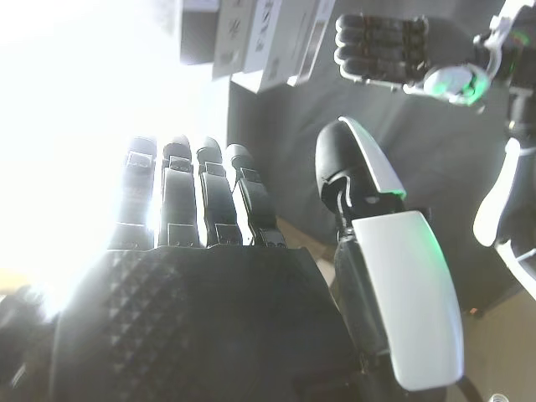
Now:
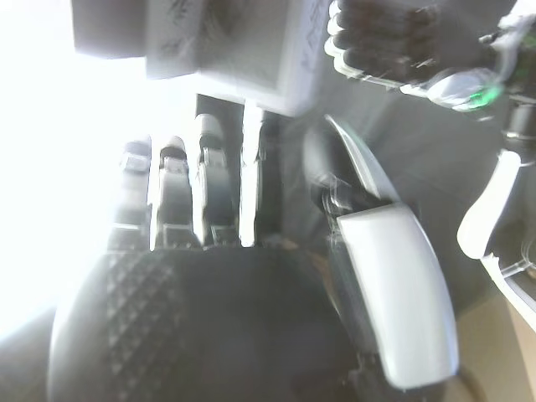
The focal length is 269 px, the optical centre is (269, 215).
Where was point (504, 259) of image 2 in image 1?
[519, 244]
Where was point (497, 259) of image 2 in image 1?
[511, 244]
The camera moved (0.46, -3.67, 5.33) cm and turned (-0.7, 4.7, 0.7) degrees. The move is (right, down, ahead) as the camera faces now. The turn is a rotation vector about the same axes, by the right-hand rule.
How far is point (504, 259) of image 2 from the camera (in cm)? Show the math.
In image 1: (519, 244)
Lens distortion: too large to triangulate
Estimated depth ≈ 46.9 cm
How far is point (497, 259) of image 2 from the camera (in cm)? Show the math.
In image 1: (511, 244)
Lens distortion: too large to triangulate
Estimated depth ≈ 47.2 cm
